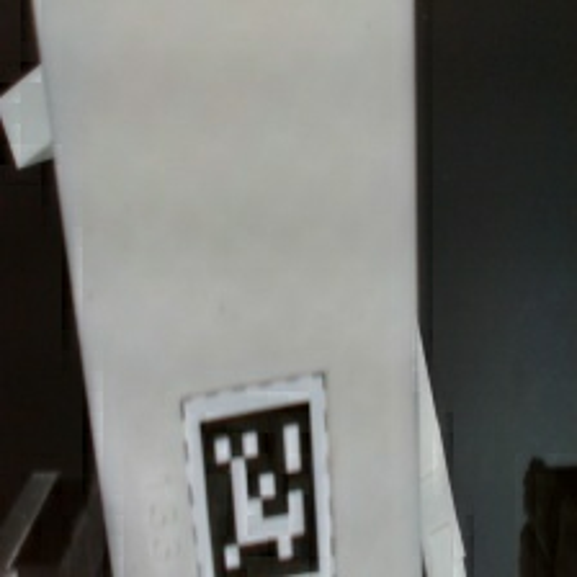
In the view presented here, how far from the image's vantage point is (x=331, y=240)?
6.5 centimetres

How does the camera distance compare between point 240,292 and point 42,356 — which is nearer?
point 240,292

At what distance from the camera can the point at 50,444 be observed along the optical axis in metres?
0.259

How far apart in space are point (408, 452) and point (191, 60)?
0.050 metres

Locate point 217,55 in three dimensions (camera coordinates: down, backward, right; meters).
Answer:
(-0.019, -0.061, -0.011)

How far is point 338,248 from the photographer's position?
0.214 feet

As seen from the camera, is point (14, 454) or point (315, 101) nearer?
point (315, 101)

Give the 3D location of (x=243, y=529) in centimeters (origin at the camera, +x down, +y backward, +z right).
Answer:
(2.5, -7.3, -0.9)

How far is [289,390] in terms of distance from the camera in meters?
0.069

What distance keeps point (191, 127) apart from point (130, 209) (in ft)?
0.041

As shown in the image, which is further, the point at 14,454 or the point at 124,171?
the point at 14,454

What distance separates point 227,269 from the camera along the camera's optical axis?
2.60 inches

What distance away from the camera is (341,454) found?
71 millimetres

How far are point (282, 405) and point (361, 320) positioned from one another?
0.016 meters

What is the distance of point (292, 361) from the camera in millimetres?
68

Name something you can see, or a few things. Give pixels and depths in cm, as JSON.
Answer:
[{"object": "white panel", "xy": [245, 233], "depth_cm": 6.5}]

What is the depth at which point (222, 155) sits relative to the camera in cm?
6.3
